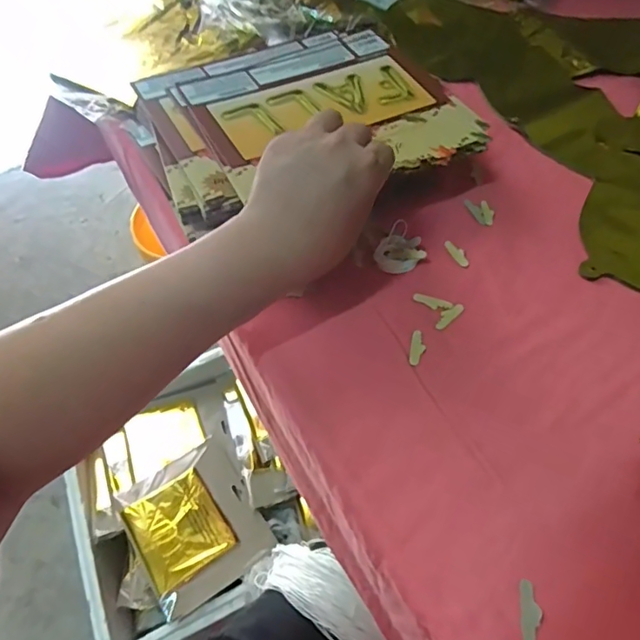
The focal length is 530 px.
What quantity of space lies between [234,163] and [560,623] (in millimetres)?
331

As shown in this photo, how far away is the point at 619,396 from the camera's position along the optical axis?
0.330 metres

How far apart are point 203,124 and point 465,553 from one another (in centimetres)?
33.6

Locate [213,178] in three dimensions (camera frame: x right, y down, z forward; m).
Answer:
(-0.074, -0.098, 0.366)

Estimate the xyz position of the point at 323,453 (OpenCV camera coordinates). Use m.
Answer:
(0.002, 0.077, 0.302)

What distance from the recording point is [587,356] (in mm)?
345

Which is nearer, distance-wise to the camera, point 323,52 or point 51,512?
point 323,52

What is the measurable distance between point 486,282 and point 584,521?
16.8 cm

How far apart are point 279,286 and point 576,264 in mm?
231

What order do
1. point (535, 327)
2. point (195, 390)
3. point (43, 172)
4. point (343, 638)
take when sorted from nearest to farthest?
1. point (535, 327)
2. point (343, 638)
3. point (43, 172)
4. point (195, 390)

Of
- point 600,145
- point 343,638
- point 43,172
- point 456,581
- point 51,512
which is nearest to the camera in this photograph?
point 456,581

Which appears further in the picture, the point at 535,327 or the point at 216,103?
the point at 216,103

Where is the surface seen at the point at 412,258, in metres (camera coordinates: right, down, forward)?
(0.067, -0.044, 0.383)

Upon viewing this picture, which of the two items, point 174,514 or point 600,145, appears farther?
point 174,514

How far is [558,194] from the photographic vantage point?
0.431 meters

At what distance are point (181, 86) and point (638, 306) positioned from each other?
381mm

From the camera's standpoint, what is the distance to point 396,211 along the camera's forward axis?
408 mm

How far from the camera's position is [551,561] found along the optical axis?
27.2cm

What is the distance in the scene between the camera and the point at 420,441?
0.307m

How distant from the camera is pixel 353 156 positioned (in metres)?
0.294

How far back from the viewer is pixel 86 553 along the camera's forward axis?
75.6 centimetres

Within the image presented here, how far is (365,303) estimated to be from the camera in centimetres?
36.4

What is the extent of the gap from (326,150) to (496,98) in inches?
11.60
